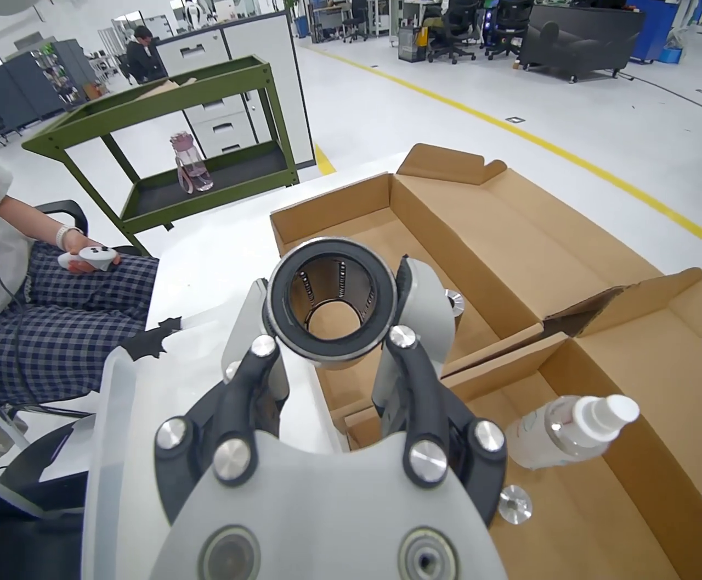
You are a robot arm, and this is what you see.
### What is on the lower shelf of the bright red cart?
The cart is green, not red, and a pinkish bottle stands on its lower shelf.

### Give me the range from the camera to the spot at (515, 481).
213 mm

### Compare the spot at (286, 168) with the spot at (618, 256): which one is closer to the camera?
the spot at (618, 256)

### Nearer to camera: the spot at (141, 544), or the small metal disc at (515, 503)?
the small metal disc at (515, 503)

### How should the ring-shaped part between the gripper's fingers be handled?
Hold it steadily by its outer surface and keep the inside of the ring clean.

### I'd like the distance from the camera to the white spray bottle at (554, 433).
158 mm

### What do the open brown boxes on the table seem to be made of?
They seem to be made of cardboard.

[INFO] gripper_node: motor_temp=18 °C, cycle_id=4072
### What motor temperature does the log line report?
18 °C

